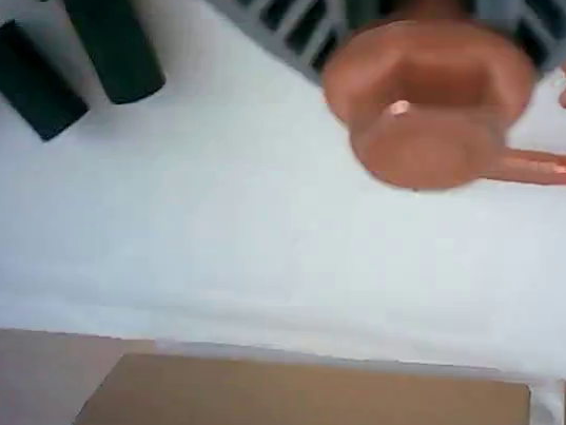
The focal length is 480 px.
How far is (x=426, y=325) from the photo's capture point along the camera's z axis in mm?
211

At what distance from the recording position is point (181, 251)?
0.700 feet

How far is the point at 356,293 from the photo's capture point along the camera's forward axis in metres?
0.210

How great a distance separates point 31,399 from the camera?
0.707 feet

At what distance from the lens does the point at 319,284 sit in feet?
0.691

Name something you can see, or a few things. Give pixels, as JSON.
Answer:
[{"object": "bolt", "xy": [428, 110]}]

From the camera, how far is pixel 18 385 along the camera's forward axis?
0.708 feet

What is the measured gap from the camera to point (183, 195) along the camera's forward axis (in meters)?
0.202

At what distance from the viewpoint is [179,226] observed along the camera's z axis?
0.684 ft
